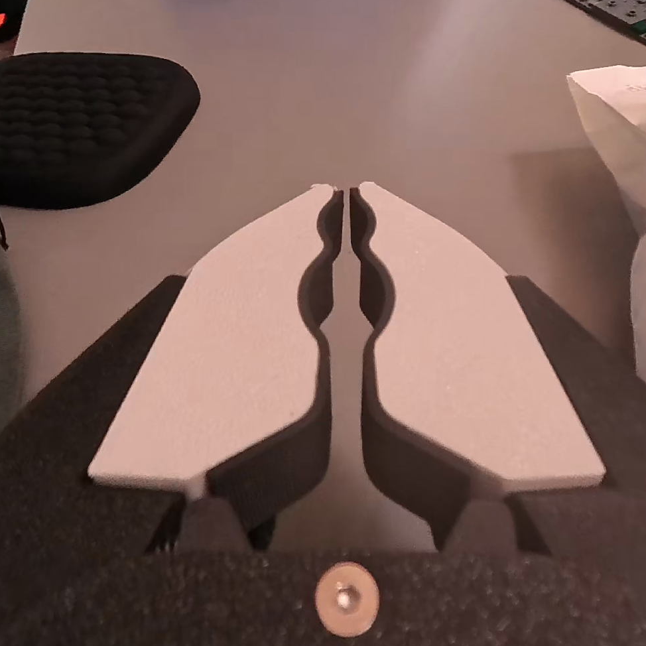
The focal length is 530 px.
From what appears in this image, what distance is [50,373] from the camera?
0.762 ft

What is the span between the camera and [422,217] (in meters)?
0.109

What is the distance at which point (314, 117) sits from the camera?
0.292 metres

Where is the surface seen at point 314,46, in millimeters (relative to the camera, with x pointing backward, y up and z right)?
(-332, 189, -5)

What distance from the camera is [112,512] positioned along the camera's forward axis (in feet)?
0.218

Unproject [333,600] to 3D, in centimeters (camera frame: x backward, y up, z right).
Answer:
(-5.8, -2.6, 0.1)

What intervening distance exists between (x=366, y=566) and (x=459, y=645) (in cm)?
1.0

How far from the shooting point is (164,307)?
9.1 centimetres

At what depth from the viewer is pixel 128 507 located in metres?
0.067

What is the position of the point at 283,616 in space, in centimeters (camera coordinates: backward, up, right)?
(-5.5, -2.5, -0.3)

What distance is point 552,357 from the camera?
0.264 ft

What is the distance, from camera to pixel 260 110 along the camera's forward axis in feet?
0.998

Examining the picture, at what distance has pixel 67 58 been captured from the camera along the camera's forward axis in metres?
0.343
